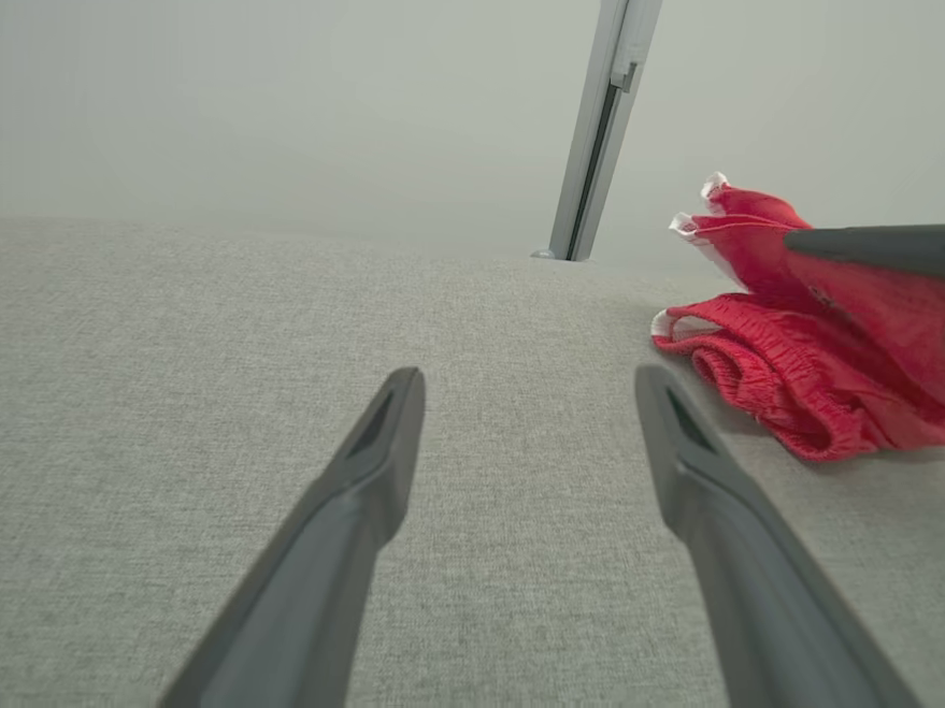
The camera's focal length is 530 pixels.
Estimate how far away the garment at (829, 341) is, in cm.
26.0
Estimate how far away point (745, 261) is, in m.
0.293
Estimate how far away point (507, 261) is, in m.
0.443
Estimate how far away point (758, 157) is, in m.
0.733
